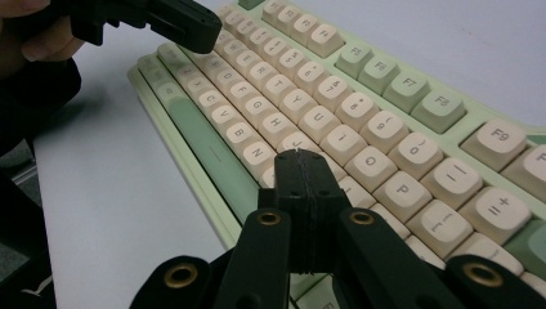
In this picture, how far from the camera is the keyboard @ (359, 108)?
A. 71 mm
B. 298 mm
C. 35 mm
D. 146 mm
D. 146 mm
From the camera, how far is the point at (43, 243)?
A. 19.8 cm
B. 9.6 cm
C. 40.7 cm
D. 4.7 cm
C. 40.7 cm
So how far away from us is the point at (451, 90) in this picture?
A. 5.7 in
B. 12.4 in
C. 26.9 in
A. 5.7 in
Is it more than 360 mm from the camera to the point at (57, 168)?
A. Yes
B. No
B. No
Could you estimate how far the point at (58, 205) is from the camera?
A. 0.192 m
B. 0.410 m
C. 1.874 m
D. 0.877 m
A. 0.192 m
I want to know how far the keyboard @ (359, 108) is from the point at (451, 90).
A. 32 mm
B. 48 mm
B. 48 mm
